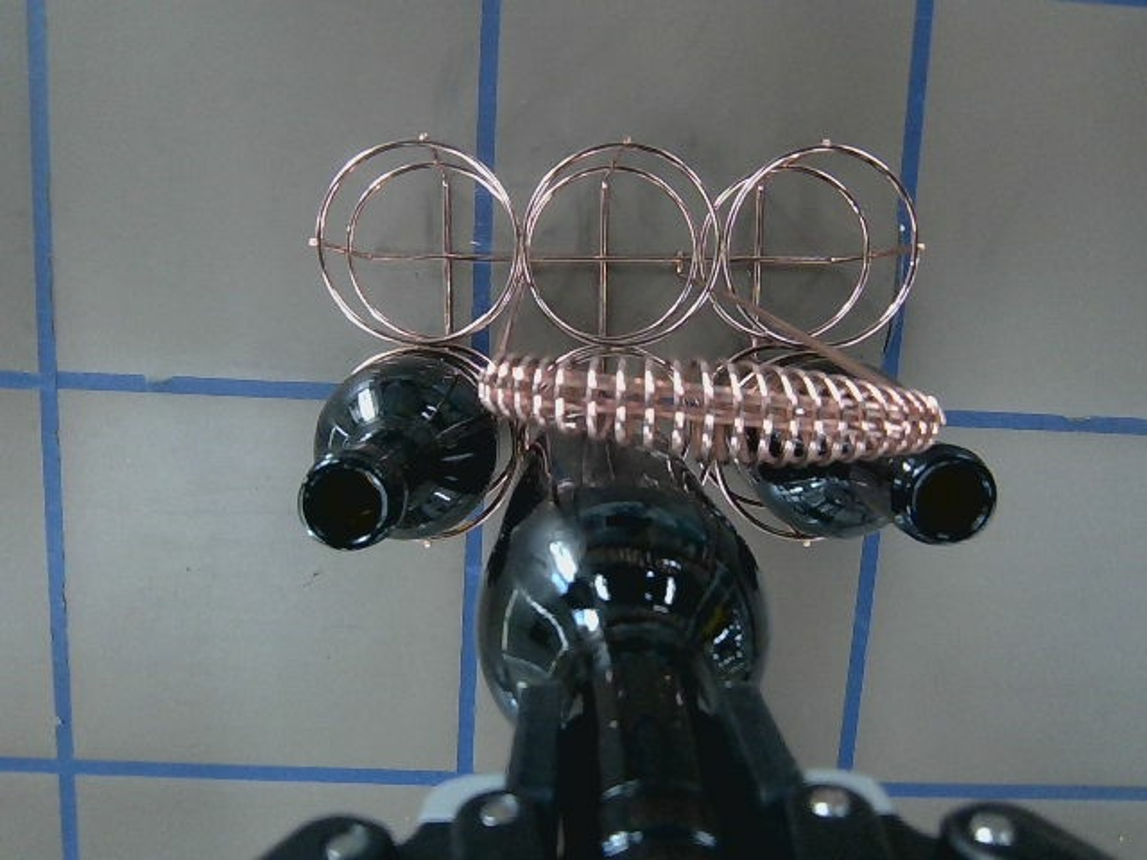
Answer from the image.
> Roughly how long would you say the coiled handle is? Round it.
About 0.09 m, I think.
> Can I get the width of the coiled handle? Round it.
I'd estimate 0.02 m.
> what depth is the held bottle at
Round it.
About 0.17 m from the camera.
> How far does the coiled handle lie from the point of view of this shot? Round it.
It's 0.15 m away.
